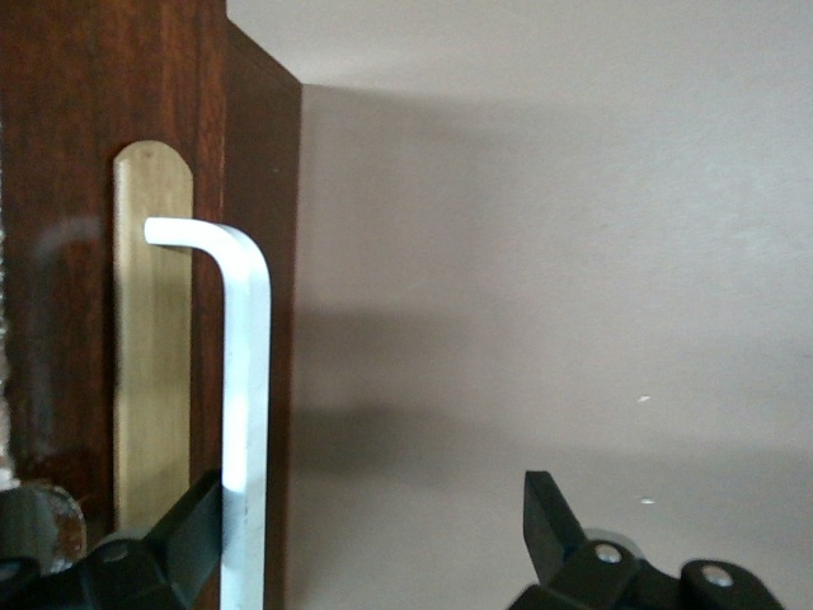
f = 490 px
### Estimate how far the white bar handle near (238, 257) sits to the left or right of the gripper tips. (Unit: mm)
Just about 37 mm to the left.

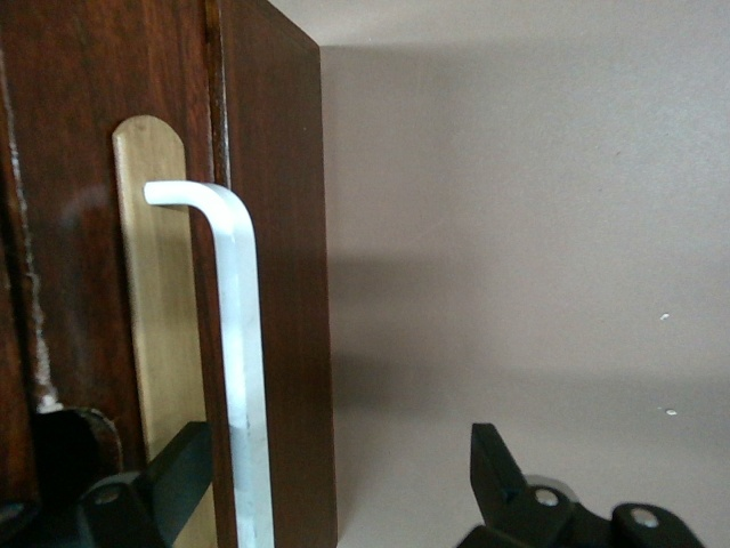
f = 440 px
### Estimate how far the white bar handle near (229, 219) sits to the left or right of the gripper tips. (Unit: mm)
Just about 32 mm to the left.

